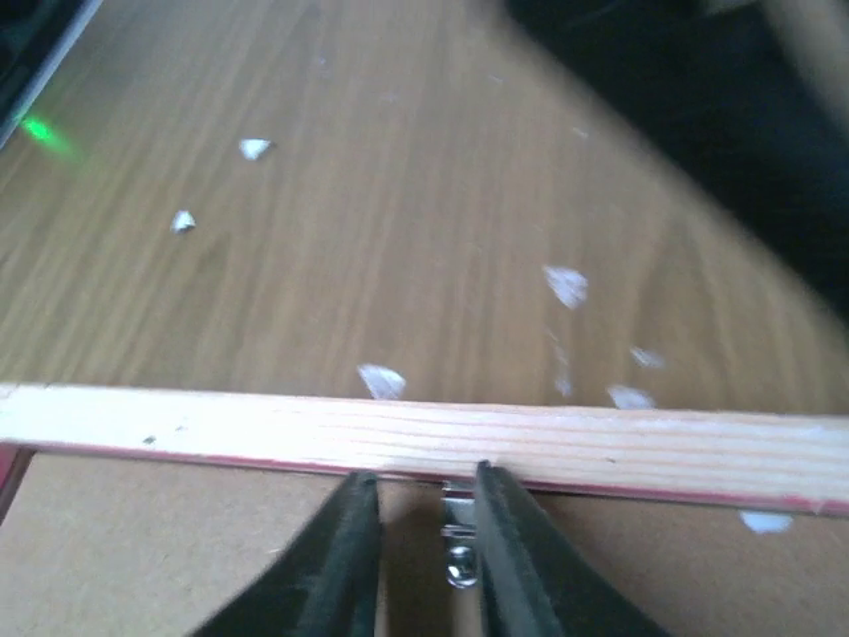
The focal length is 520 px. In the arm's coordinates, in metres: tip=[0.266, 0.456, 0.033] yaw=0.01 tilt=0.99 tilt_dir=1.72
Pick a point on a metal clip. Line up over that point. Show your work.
Metal clip: at (458, 498)
Spot straight below the gripper: (448, 515)
Error right in the picture ≈ 0.002 m
Error up in the picture ≈ 0.003 m
Picture right, in the arm's axes = (cos(yaw), sin(yaw)) = (cos(0.01), sin(0.01)) = (1.000, 0.010)
Picture up, in the arm's axes = (-sin(yaw), cos(yaw)) = (-0.010, 1.000)
Move = error right * picture right + error up * picture up = 0.002 * (1.000, 0.010) + 0.003 * (-0.010, 1.000) = (0.002, 0.003) m
Goal = tip + move = (0.266, 0.456) + (0.002, 0.003) = (0.268, 0.459) m
Distance to move = sqrt(0.002^2 + 0.003^2) = 0.004 m
Lined up already (within 0.02 m)? 0.004 < 0.02, so yes
